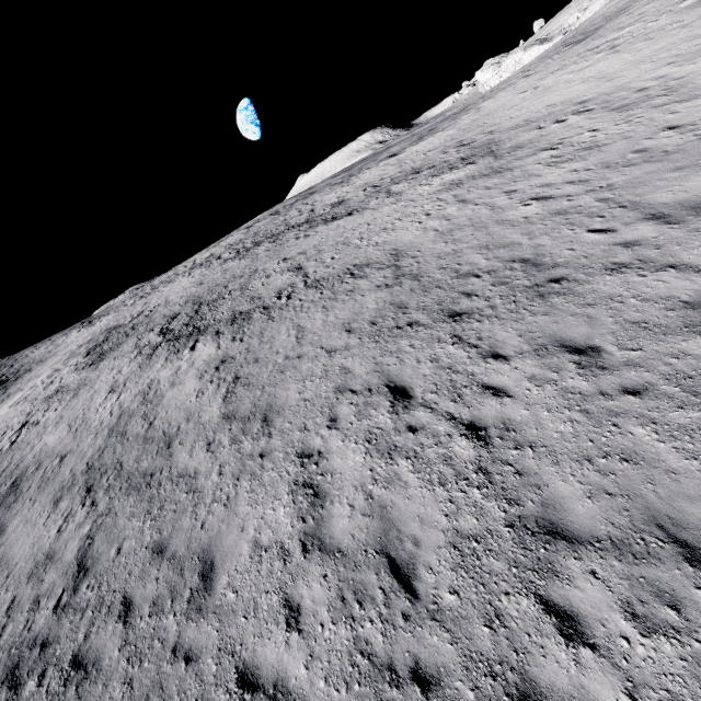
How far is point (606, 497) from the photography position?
5.39m

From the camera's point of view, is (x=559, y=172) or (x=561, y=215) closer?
(x=561, y=215)

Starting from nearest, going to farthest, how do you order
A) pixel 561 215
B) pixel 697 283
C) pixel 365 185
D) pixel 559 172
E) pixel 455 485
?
pixel 455 485 < pixel 697 283 < pixel 561 215 < pixel 559 172 < pixel 365 185

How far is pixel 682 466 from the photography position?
529cm

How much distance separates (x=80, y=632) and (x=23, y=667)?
1.29 metres

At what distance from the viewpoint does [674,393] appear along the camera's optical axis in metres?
6.10

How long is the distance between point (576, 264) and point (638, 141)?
7761 mm

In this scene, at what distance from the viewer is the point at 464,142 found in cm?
2530

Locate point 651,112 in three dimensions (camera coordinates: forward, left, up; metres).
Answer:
(14.21, -12.19, 9.66)

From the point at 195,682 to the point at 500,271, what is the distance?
12070 millimetres

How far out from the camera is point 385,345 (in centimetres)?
1084

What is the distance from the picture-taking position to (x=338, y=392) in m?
10.0

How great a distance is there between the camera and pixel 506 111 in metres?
26.1

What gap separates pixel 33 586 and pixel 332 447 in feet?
28.4

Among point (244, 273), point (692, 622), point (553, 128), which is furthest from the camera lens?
point (244, 273)

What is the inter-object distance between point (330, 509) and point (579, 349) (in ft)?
20.8

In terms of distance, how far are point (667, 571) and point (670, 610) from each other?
17.9 inches

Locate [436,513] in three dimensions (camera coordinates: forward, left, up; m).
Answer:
(6.29, -1.54, -2.92)

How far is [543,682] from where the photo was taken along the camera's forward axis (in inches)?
167

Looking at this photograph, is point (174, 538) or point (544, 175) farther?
point (544, 175)

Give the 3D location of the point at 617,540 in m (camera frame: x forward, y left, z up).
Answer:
(4.95, -3.77, -2.68)

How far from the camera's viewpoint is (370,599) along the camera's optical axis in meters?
5.66

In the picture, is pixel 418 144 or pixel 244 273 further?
pixel 418 144
